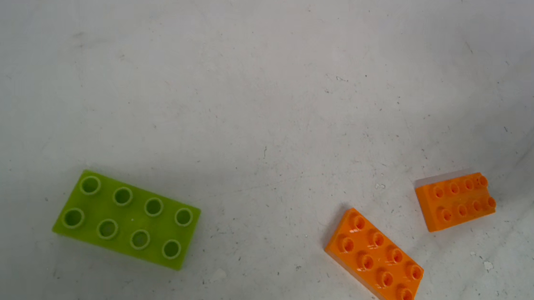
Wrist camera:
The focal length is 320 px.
Prompt: To push the orange bar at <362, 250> toward the lime-green lego brick at <116, 214>, which side of the orange bar does my hand go on, left or right, from the camera's view?
Response: Right

Prompt: To wedge a folded napkin into the gap between the orange bar and the lime-green lego brick at <116, 214>, which side of the orange bar should it go against, from the camera's view: left or right?
Response: Left

